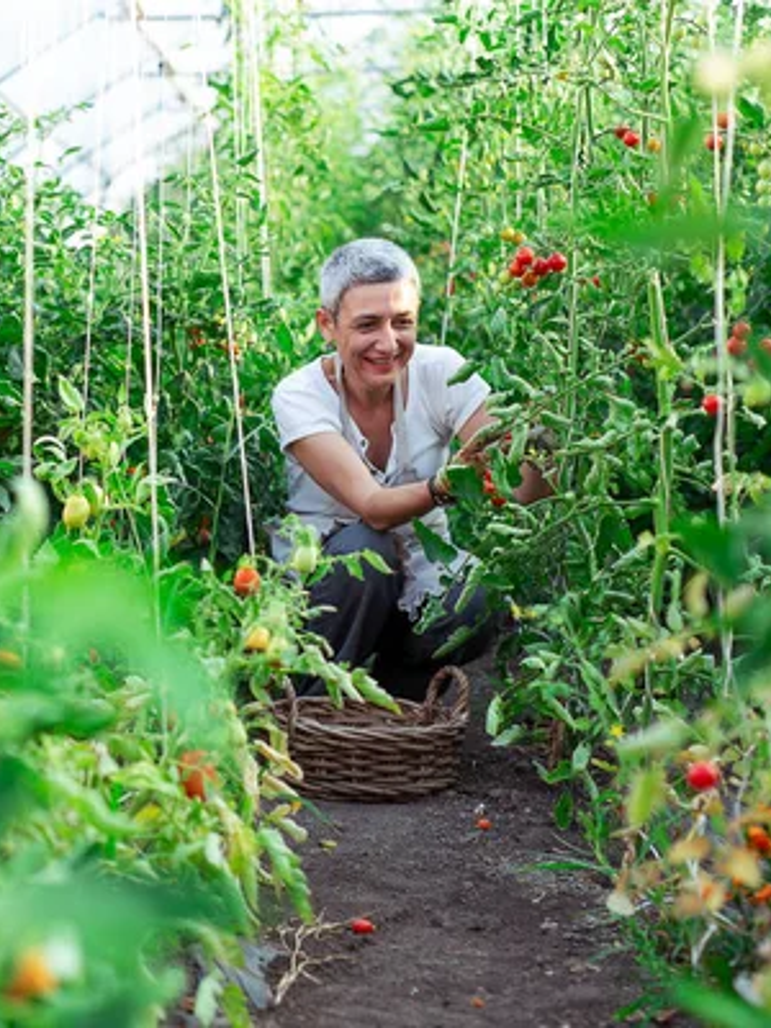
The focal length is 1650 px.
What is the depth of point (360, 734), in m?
2.496
